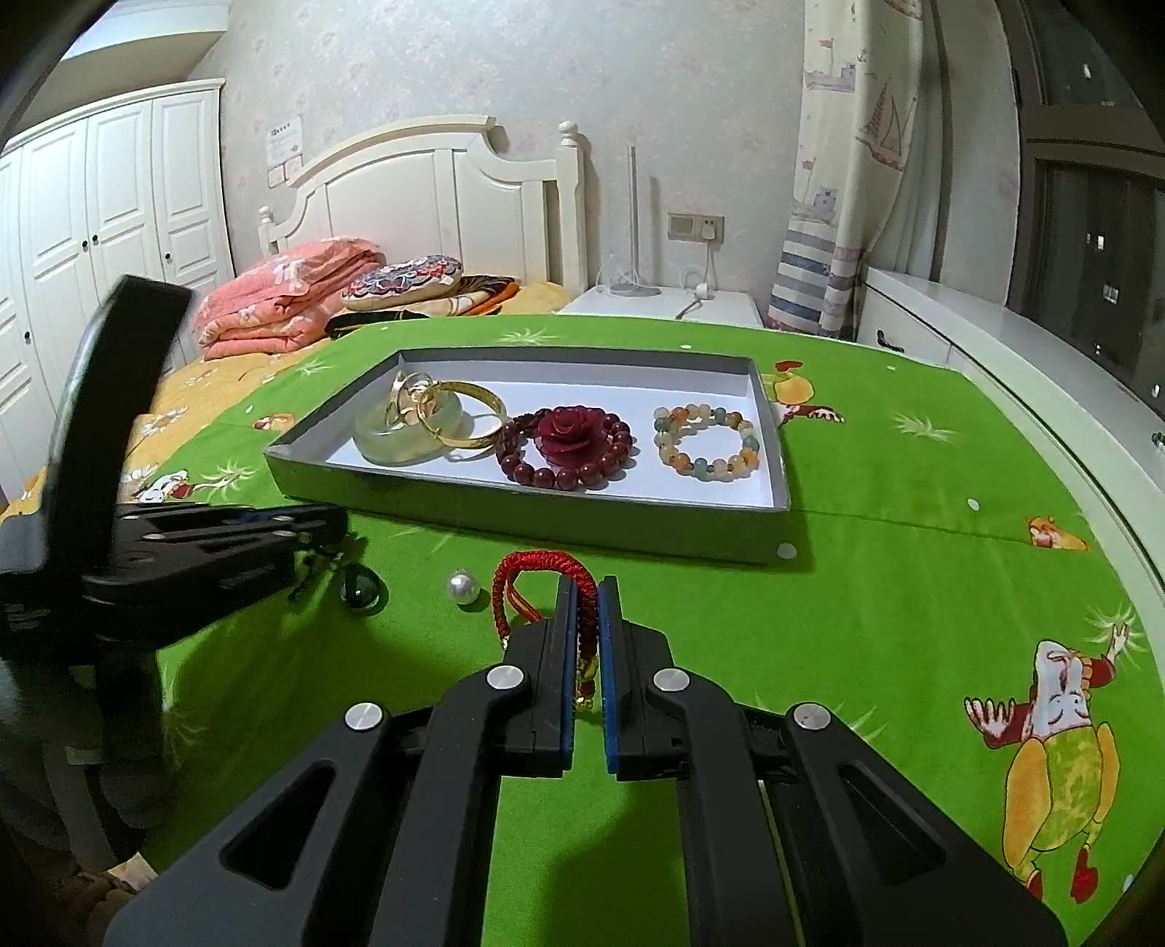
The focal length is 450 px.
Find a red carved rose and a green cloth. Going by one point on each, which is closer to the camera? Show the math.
Red carved rose: pixel (572, 438), depth ~ 24.4 cm
Green cloth: pixel (911, 599), depth ~ 15.9 cm
Depths: 15.9 < 24.4
Closer to the camera: green cloth
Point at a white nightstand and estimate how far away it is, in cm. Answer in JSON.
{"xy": [726, 307], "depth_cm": 110.4}
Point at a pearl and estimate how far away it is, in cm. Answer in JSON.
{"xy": [463, 586], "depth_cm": 17.4}
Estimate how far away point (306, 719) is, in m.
0.130
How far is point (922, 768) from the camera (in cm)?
9.9
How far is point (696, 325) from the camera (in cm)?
46.2
